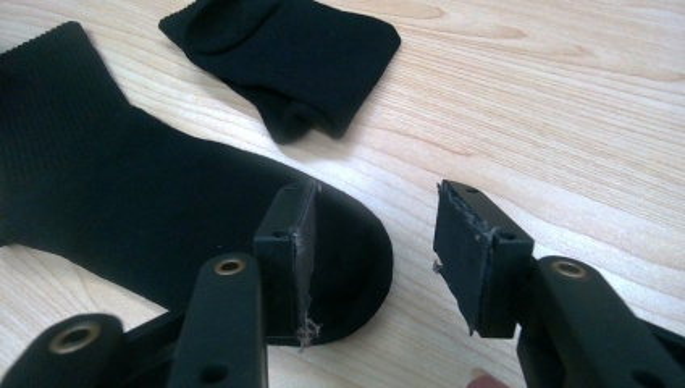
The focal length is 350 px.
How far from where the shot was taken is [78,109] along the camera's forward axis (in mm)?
198

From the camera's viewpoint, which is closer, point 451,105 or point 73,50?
point 451,105

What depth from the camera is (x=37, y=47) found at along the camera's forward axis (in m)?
0.217

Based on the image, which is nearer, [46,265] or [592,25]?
[46,265]

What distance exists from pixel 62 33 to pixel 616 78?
13.04 inches

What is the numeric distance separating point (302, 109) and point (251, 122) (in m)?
0.038

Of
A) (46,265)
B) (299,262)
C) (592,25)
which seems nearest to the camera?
(299,262)

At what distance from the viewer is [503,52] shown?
0.666 feet

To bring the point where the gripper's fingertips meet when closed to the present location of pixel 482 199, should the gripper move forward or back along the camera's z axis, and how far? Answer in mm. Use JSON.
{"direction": "back", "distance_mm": 22}

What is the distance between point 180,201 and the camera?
16.9 cm

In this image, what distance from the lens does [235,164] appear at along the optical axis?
175 mm

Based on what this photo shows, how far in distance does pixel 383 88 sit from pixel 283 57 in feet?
0.192

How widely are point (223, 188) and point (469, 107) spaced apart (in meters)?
0.134

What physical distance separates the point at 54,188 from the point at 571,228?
24.8 cm

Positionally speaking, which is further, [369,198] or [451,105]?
[451,105]

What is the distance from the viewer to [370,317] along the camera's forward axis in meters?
0.141

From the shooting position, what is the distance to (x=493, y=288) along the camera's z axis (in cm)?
7.4

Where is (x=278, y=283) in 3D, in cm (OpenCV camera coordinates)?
(-1.3, 1.9, 7.5)

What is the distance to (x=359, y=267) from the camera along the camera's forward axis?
0.477 ft

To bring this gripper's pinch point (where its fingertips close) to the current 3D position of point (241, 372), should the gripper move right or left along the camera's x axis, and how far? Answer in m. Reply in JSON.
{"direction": "left", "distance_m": 0.022}

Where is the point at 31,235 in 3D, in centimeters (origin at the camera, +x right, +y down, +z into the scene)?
(-14.5, 1.9, 16.3)

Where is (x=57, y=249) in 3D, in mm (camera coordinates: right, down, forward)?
(-130, 26, 159)

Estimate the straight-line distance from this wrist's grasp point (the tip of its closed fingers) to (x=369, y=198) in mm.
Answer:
55

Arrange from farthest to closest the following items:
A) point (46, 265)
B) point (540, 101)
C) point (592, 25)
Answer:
point (592, 25), point (540, 101), point (46, 265)

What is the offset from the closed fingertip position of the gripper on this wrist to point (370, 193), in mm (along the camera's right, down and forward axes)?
(5, -7, 56)

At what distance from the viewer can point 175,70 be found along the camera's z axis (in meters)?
0.212

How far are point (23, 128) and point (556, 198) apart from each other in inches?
11.04
